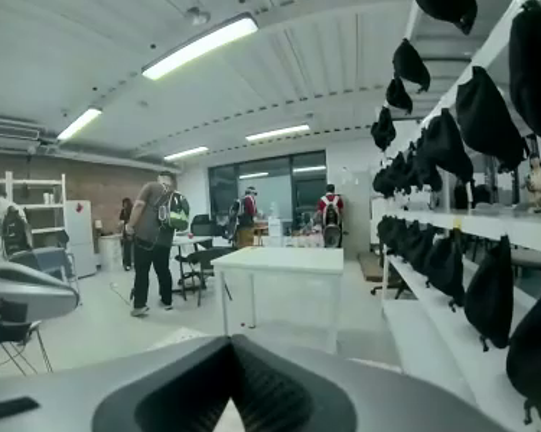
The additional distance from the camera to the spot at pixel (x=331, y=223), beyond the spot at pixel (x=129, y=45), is 2.38 meters.
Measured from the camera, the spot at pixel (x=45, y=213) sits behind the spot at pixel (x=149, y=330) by 0.95 meters.
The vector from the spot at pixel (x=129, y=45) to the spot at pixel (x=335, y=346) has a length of 3.13 meters.
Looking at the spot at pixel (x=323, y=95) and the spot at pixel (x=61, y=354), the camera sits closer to the spot at pixel (x=61, y=354).
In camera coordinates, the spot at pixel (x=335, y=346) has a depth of 1.10 meters.
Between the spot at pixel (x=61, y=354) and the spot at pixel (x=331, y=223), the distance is 4.22 meters.
